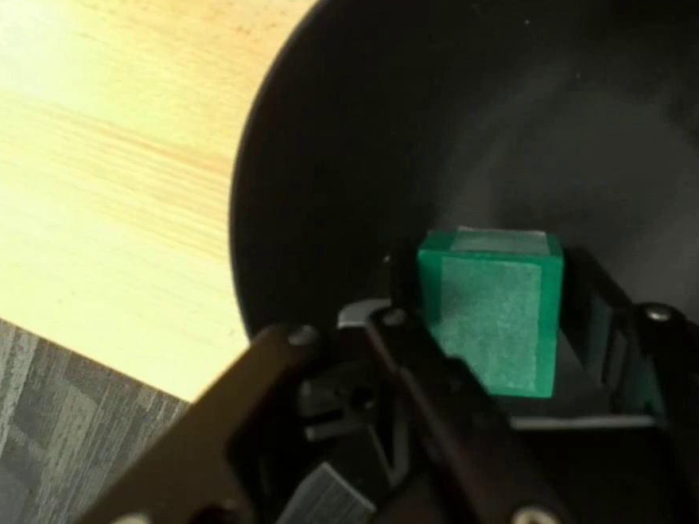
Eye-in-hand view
How far away does the green block located at (495, 319) sit from the point where this was shot?
[A] 7 cm [B] 15 cm [C] 32 cm
Answer:
B
Distance from camera to the spot at pixel (166, 492): does it exceed 14 cm?
[A] No [B] Yes
Answer:
A
how much deeper in the frame is the spot at pixel (239, 40) than the spot at pixel (434, 38)
[A] 15 cm [B] 7 cm [C] 10 cm [D] 4 cm
Answer:
B
